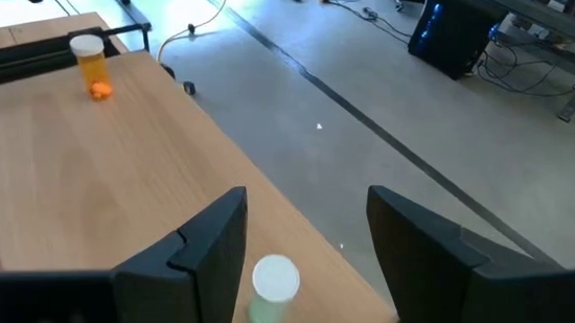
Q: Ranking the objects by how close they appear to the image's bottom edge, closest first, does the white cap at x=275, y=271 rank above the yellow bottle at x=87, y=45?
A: yes
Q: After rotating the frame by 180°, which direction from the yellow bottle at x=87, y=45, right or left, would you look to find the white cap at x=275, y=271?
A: left
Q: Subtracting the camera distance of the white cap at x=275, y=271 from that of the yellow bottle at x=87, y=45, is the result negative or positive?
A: positive
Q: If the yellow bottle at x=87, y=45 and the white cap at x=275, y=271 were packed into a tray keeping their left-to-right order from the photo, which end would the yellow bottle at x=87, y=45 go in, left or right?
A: left
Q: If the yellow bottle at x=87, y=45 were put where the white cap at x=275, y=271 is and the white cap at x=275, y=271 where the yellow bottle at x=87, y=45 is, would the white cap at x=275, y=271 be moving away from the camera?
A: yes
